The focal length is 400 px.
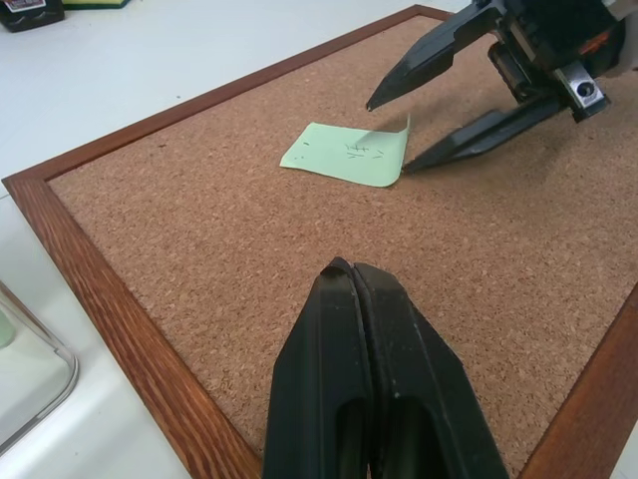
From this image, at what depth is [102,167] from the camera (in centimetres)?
23.0

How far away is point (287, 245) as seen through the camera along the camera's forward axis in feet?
0.592

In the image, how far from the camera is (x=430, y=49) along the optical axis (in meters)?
0.191

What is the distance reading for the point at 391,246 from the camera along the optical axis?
6.98 inches

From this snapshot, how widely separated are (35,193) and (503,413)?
24.8 cm

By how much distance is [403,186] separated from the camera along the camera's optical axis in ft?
0.675

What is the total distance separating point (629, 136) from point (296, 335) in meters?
0.257

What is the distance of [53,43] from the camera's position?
1.306 ft

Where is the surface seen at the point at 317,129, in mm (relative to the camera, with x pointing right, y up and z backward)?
(-1, 72, -247)

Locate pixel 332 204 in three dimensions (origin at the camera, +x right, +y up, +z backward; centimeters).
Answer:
(0.7, 2.0, -19.8)

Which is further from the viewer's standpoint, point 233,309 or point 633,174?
point 633,174

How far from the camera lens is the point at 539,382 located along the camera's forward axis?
0.133m

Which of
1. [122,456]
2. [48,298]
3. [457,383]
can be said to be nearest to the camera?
[457,383]

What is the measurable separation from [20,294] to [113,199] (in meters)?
0.063

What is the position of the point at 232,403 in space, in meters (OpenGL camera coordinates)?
(-0.029, -0.054, -0.132)

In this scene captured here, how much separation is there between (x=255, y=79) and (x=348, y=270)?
9.83 inches

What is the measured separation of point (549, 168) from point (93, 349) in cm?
23.7

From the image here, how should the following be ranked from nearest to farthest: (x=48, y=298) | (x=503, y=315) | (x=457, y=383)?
(x=457, y=383), (x=503, y=315), (x=48, y=298)

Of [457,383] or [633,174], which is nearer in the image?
[457,383]

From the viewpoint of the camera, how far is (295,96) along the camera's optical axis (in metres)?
0.279

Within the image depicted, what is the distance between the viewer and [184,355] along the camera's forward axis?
14.5cm

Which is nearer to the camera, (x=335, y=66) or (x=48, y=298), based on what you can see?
(x=48, y=298)

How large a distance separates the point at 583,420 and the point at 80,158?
27.7 centimetres
